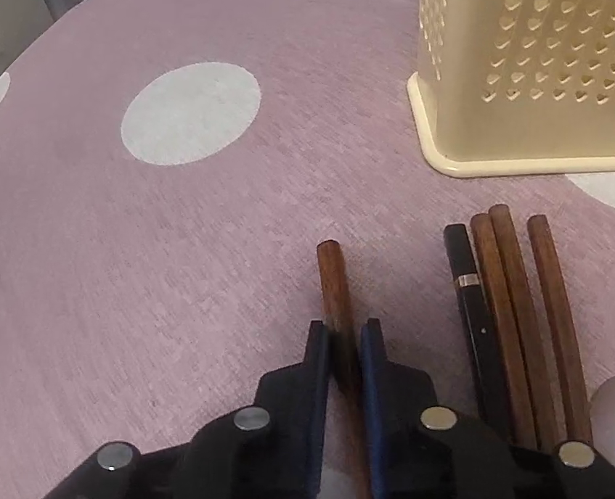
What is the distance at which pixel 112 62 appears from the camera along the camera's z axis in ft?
0.741

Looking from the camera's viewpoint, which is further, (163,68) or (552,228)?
(163,68)

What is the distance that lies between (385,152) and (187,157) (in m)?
0.080

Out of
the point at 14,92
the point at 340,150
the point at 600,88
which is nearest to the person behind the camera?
the point at 600,88

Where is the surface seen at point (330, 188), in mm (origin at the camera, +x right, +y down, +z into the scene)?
(8, -22, 161)

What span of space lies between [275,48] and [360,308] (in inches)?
5.80

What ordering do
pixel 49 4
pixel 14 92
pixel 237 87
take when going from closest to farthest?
pixel 237 87 → pixel 14 92 → pixel 49 4

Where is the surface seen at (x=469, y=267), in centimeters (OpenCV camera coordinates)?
(5.0, 0.6, 13.2)

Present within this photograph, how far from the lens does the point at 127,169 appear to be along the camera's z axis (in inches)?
7.02

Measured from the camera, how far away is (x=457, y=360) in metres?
0.123

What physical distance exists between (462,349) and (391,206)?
0.184ft

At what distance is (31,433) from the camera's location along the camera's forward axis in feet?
0.402

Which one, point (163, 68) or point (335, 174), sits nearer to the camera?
point (335, 174)

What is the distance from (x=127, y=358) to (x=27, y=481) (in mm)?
61

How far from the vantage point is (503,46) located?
108 mm

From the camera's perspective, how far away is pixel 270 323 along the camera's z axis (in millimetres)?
136

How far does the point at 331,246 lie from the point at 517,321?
0.206 ft

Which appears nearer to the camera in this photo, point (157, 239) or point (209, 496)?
point (209, 496)

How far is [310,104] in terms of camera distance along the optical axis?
18.6cm

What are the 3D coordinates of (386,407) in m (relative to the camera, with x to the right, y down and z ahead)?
(0.015, 0.032, 0.084)

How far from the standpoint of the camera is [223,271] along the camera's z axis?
148 millimetres

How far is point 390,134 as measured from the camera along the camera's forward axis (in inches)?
6.76

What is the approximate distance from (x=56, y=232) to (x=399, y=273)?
13.8cm
